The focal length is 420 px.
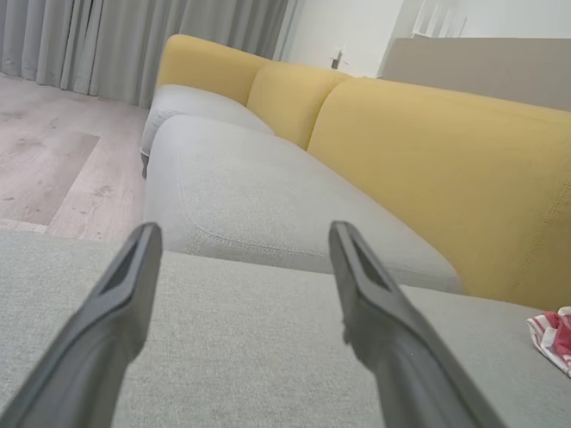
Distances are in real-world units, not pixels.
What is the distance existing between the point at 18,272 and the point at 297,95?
5.717 feet

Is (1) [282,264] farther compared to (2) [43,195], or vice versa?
(2) [43,195]

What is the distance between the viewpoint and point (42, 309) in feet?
0.943

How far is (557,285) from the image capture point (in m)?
0.810

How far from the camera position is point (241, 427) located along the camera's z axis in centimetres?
25.2

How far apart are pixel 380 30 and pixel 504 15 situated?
0.520 metres

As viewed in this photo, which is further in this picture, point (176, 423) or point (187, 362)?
point (187, 362)

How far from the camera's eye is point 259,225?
0.691m

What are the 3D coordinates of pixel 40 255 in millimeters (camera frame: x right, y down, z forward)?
(-223, 38, 364)

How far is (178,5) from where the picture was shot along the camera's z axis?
3245 millimetres

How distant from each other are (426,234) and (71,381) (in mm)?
1007

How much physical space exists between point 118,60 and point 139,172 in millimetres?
1913

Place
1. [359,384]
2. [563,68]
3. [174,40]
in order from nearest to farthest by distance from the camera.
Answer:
[359,384]
[563,68]
[174,40]

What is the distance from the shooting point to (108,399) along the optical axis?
69 millimetres

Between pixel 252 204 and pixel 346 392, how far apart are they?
0.466 m

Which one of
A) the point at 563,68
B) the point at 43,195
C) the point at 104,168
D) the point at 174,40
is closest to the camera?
the point at 563,68

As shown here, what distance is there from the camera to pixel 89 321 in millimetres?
72

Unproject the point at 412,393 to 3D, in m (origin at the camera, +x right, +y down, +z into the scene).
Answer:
(0.020, 0.029, 0.071)

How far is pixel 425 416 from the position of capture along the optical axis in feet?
0.220

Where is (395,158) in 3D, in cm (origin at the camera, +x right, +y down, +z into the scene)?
(29.8, -15.2, 118.8)

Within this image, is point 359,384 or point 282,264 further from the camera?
point 282,264

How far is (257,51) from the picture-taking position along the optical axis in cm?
355.0

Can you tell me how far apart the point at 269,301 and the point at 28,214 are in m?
1.059
